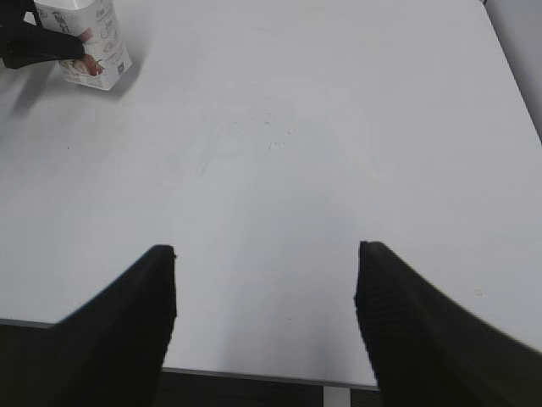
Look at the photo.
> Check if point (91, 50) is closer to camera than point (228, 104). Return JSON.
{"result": true}
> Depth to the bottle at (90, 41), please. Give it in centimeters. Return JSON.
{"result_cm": 40.6}
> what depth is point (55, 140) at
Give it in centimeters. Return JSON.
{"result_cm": 44.5}
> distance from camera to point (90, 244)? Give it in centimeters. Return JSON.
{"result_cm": 37.7}
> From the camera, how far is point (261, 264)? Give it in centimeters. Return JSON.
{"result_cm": 37.7}
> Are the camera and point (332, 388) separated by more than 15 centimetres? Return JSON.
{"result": true}
